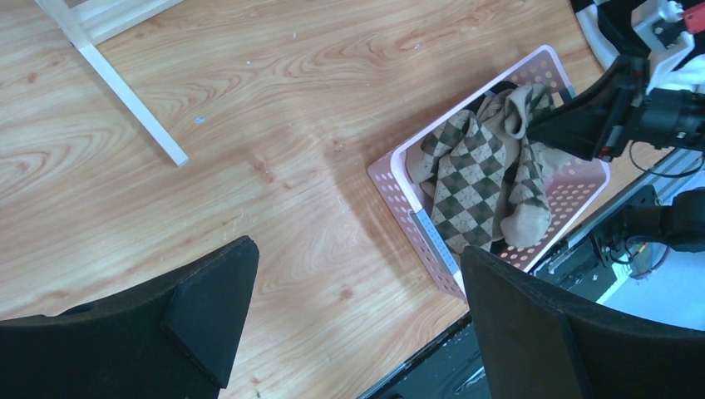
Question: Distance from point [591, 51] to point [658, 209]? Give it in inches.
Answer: About 11.5 in apart.

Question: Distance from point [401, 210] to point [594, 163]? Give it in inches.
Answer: About 11.7 in apart.

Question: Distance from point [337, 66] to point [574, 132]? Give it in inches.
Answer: About 11.3 in apart.

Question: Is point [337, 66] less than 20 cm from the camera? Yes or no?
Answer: no

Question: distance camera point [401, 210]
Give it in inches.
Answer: Estimated at 16.4 in.

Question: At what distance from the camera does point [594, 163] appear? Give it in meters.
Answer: Around 0.495 m.

